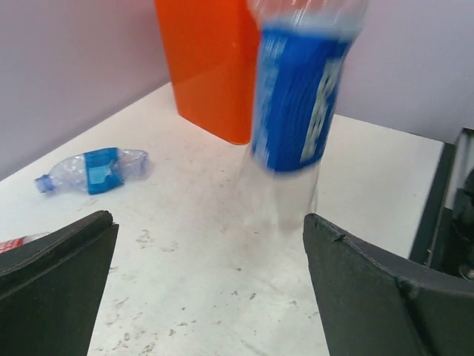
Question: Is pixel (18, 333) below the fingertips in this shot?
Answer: yes

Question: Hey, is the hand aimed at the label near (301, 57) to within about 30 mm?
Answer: no

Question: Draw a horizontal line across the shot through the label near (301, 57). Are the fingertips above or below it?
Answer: below

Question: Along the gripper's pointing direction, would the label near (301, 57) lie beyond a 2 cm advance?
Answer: yes

